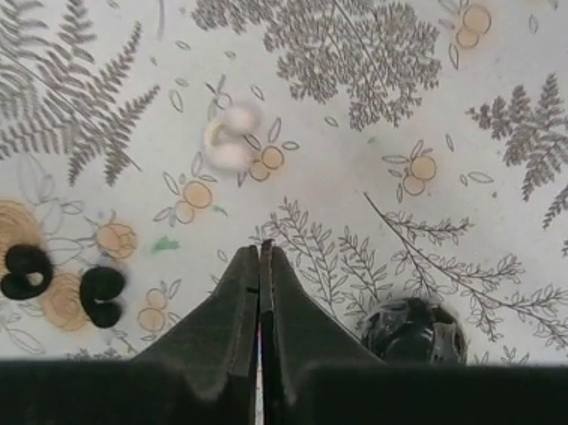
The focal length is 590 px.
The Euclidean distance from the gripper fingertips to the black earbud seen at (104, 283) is 5 inches.
